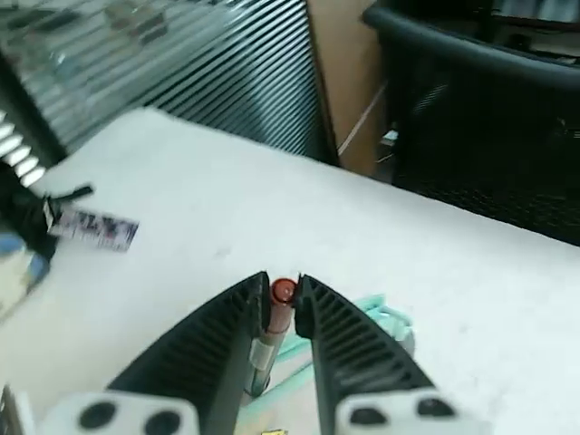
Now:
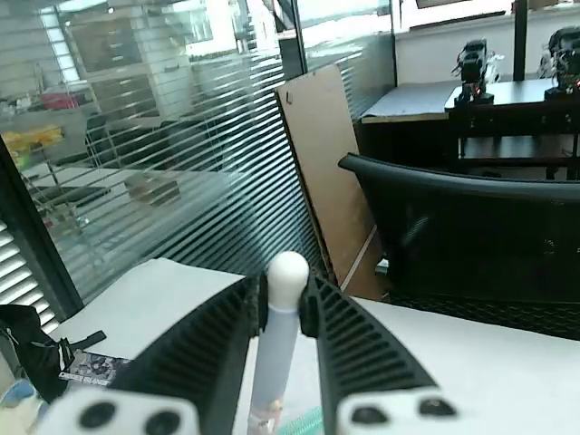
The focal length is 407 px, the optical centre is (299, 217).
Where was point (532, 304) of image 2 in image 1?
[541, 196]
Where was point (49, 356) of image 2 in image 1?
[34, 213]
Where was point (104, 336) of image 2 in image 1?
[92, 190]
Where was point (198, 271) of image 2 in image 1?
[192, 128]
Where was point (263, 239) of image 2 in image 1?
[262, 92]
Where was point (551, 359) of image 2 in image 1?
[553, 262]
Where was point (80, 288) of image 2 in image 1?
[61, 136]
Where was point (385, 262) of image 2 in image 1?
[393, 134]
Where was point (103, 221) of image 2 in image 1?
[82, 59]
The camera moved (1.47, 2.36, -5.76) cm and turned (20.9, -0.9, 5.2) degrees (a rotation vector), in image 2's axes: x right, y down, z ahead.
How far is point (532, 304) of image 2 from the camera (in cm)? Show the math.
Same point in image 1: (541, 196)
Lens distortion: small
With the camera's turn undone = (541, 196) rotated by (-20.9, 0.9, -5.2) degrees = (563, 325)
Parallax in x = 563 − 532 = 31 px
Pixels from centre = 563 − 299 = 264 px
Depth = (focal length × move right − pixels from centre × move ahead) / parallax = (407 × 1.47 − 264 × (-5.76)) / 31 = (598.29 − (-1520.64)) / 31 = 2118.93 / 31 = 68.4 cm
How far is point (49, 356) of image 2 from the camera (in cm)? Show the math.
Same point in image 1: (34, 213)
Lens distortion: small
With the camera's turn undone = (34, 213) rotated by (-20.9, 0.9, -5.2) degrees = (31, 393)
Parallax in y = 393 − 356 = 37 px
Pixels from centre = 393 − 217 = 176 px
Depth = (focal length × move down − pixels from centre × move ahead) / parallax = (407 × 2.36 − 176 × (-5.76)) / 37 = (960.52 − (-1013.76)) / 37 = 1974.28 / 37 = 53.4 cm
